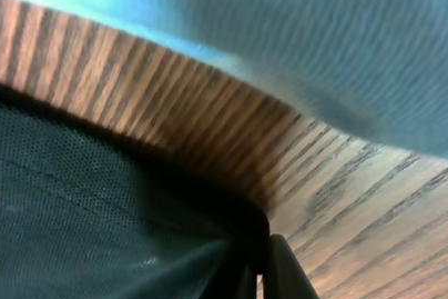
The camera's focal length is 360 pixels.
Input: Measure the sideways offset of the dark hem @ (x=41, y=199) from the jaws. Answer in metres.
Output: It's 0.06 metres to the left.
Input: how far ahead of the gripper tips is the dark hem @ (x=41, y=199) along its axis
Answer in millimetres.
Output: 8 millimetres more.
